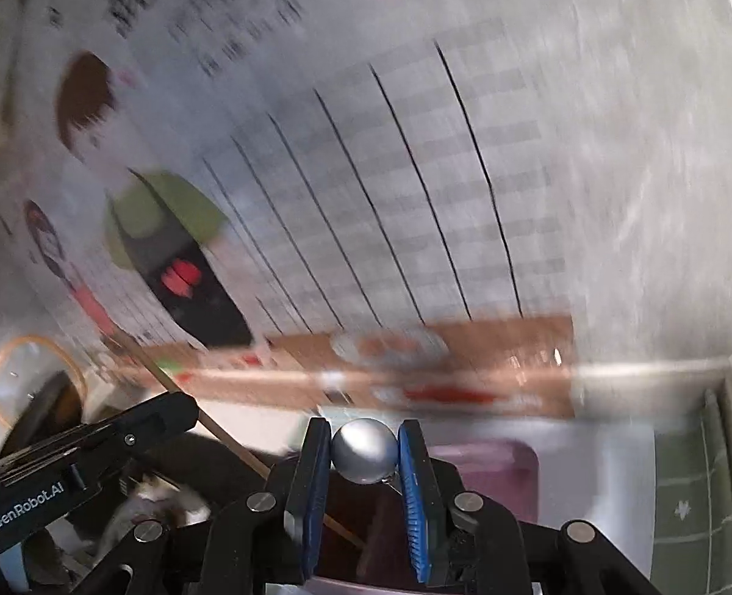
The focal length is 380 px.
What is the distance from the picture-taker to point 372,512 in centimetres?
20.5

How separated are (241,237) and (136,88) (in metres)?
0.18

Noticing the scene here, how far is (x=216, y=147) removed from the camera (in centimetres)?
26.9

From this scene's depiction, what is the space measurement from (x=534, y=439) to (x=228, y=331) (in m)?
0.36

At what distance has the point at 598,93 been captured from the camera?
150 mm

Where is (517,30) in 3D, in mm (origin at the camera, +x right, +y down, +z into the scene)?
(78, -142, 148)

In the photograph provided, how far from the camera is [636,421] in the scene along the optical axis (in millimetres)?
250

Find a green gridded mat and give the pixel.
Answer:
(690, 500)

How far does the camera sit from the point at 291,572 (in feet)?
0.20

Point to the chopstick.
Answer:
[220, 436]

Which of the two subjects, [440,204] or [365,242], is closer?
[440,204]

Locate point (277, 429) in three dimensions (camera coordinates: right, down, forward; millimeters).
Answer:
(-113, 167, 447)

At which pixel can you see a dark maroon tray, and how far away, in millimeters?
[495, 469], 187 millimeters

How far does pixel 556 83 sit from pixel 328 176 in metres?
0.16

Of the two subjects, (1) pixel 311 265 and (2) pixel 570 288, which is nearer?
(2) pixel 570 288

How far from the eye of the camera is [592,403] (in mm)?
265

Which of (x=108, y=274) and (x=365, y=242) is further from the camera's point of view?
(x=108, y=274)

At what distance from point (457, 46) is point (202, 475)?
524 mm

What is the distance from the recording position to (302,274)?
1.059ft

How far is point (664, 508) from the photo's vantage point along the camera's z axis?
18.1 cm

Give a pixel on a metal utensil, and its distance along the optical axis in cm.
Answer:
(365,449), 11.0 cm
